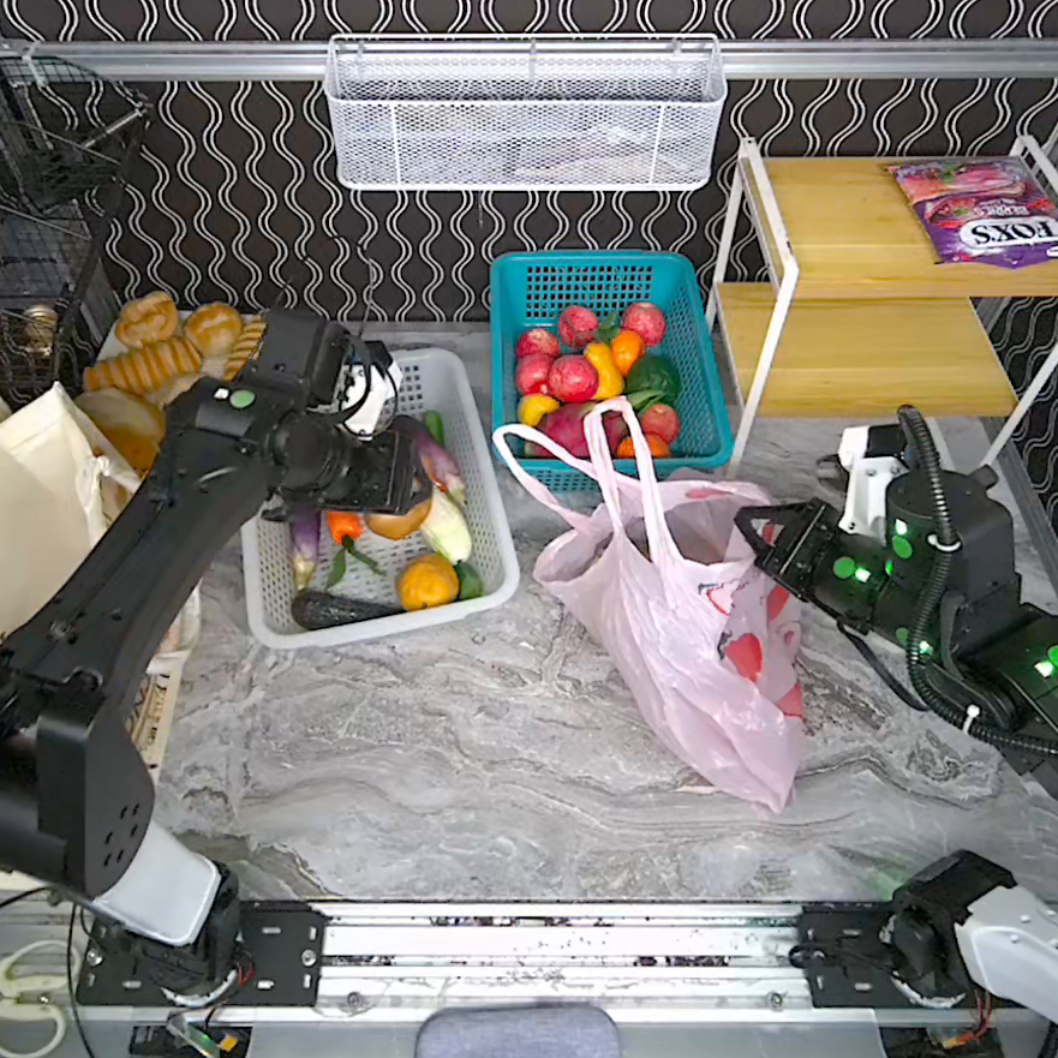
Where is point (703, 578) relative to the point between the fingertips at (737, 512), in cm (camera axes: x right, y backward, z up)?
-3.7, 3.7, -4.8
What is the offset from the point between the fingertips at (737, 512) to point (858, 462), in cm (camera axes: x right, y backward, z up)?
7.1, 6.9, 4.4
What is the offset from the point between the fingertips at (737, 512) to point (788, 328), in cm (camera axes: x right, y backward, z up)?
7.1, -9.1, 16.1
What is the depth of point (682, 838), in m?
0.82
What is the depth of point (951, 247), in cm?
81.0
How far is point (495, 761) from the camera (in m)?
0.86
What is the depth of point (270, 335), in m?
0.65
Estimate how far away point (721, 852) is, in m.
0.82
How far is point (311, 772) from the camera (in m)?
0.86
